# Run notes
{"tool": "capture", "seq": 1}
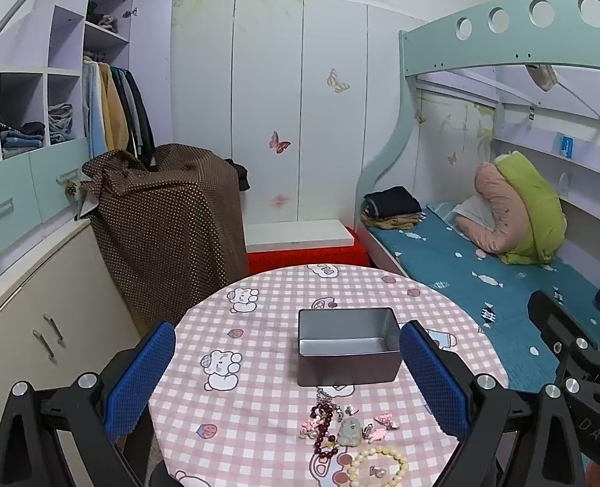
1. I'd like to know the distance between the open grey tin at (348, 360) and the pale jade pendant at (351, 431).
3.7 inches.
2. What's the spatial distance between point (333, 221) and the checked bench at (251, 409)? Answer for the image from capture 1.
59.5 inches.
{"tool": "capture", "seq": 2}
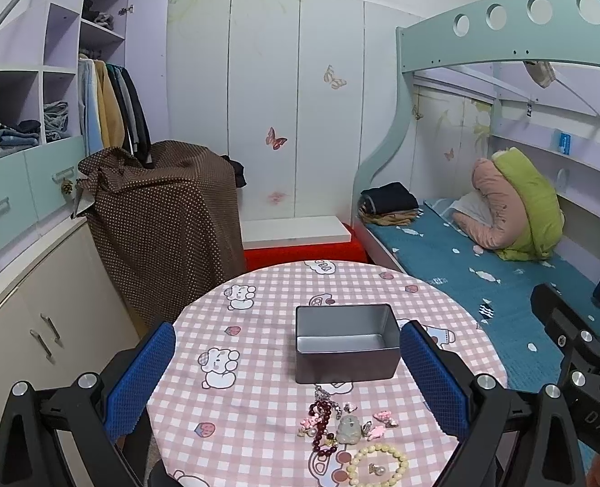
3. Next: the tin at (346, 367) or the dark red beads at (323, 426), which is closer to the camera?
The dark red beads.
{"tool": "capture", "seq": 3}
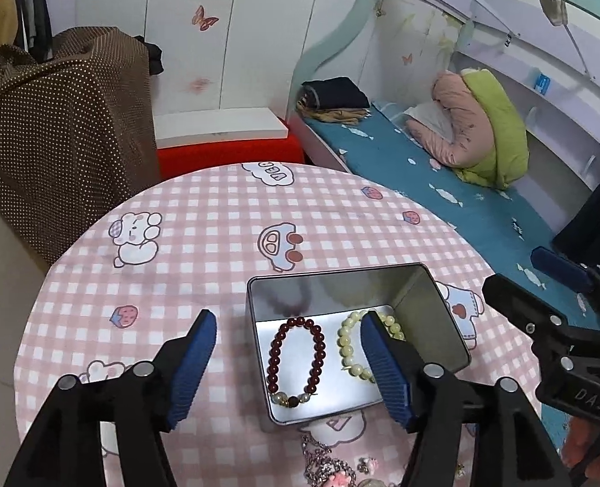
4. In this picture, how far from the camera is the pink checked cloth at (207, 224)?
11.4 inches.
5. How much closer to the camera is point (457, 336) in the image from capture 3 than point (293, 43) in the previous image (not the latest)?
43.4 inches.
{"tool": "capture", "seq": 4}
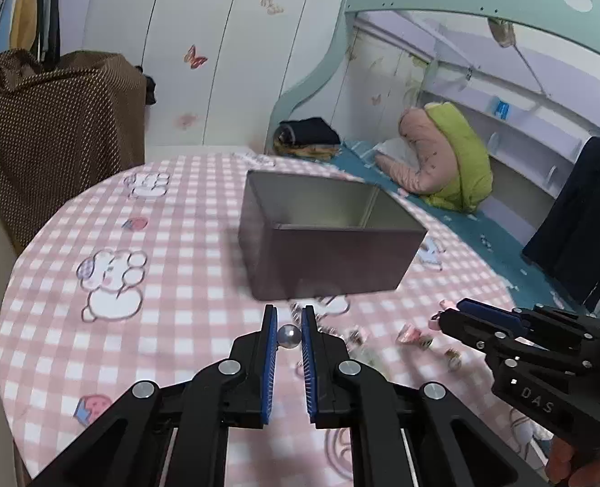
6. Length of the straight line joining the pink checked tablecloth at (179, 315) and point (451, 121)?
64.5 inches.
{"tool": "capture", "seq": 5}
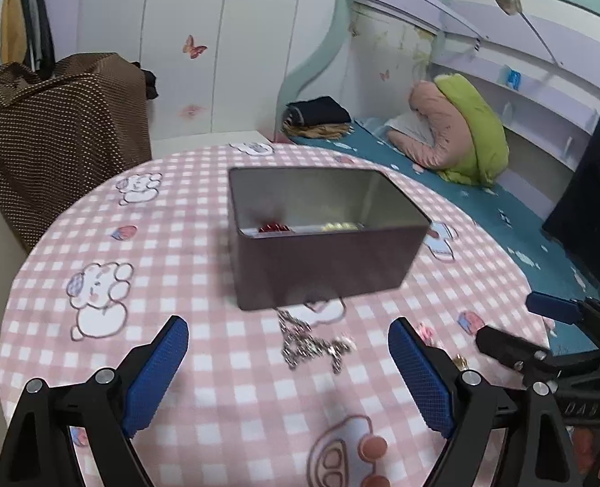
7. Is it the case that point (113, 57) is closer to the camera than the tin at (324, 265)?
No.
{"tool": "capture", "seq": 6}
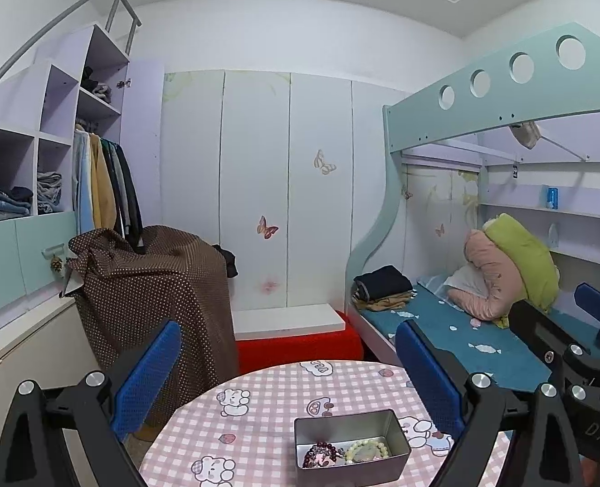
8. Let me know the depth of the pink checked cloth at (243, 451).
12.8 inches.
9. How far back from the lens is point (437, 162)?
67.5 inches.
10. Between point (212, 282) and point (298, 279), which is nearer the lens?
Point (212, 282).
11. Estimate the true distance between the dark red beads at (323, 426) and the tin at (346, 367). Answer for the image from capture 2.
3.3 inches.
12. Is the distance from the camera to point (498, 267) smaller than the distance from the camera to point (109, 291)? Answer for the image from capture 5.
No.
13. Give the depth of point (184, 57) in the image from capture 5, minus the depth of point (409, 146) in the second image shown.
-22.6 inches.
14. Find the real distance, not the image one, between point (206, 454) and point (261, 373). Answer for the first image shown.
5.8 inches.
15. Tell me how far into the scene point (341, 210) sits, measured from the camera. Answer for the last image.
65.4 inches.
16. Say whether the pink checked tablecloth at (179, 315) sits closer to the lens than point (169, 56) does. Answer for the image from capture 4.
Yes.
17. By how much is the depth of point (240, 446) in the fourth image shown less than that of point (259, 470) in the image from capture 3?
1.1 inches.
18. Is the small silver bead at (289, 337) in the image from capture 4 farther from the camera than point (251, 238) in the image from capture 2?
No.
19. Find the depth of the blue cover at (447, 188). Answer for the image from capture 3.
42.2 inches.
